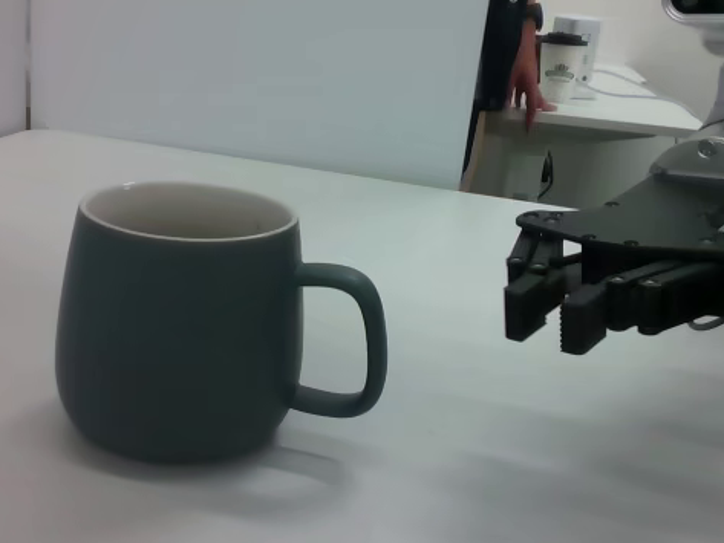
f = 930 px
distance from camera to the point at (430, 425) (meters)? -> 0.394 m.
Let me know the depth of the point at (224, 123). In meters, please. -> 0.799 m.
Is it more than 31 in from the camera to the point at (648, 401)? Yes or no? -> No.
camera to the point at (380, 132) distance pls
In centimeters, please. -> 77.5 cm.
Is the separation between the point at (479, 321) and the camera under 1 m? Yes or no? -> Yes.
